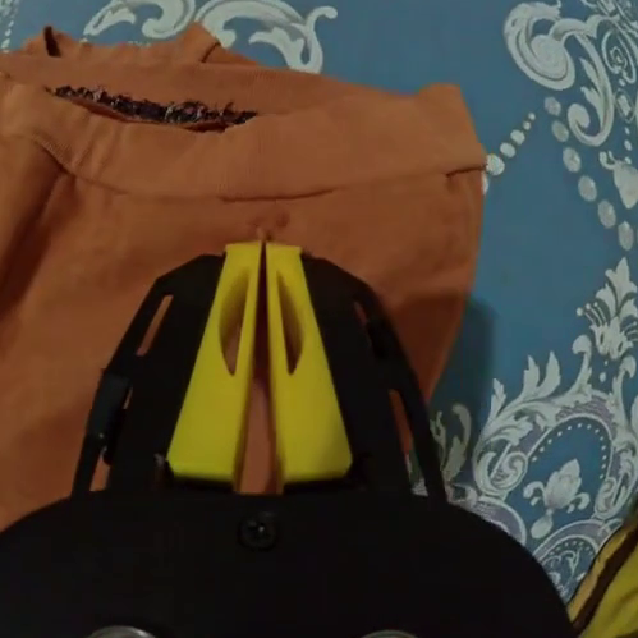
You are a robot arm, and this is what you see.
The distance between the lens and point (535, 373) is 23.8cm.
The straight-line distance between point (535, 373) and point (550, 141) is 17.9cm.
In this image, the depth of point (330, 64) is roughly 23.8cm.
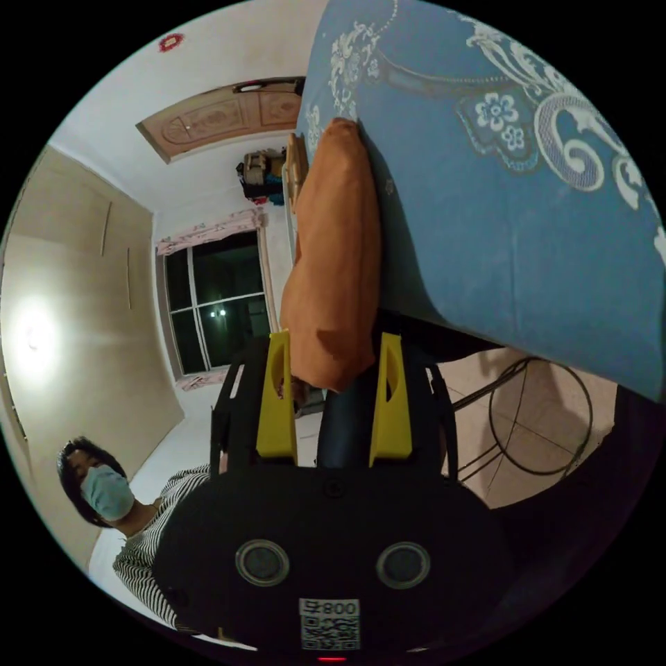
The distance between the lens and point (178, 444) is 243.9cm.
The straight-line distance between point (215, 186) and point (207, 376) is 369.3cm.
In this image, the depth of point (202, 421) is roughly 319.0cm.
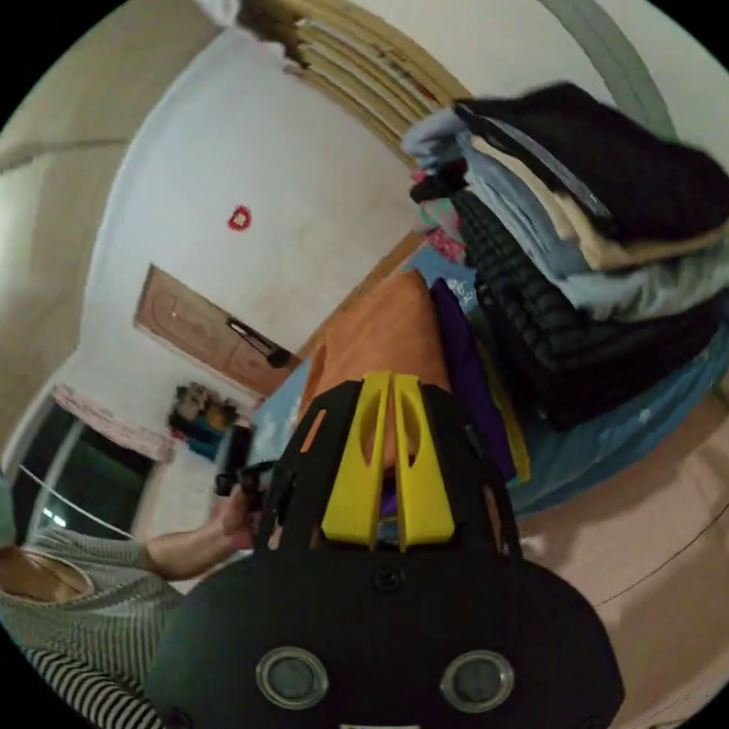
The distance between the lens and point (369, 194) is 206.0cm.
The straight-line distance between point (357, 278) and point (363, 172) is 105.8cm.
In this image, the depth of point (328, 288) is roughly 269.4cm.
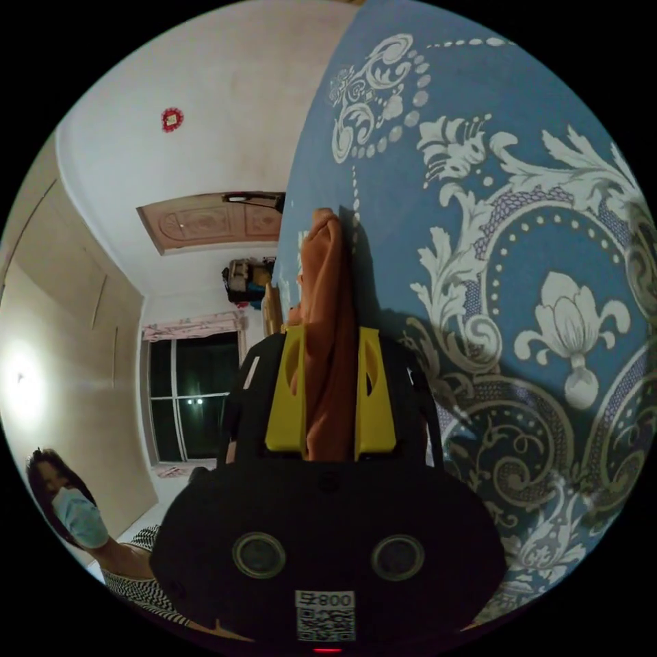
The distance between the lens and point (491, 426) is 9.0cm.
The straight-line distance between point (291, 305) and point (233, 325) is 332.0cm.
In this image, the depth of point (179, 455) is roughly 277.6cm.
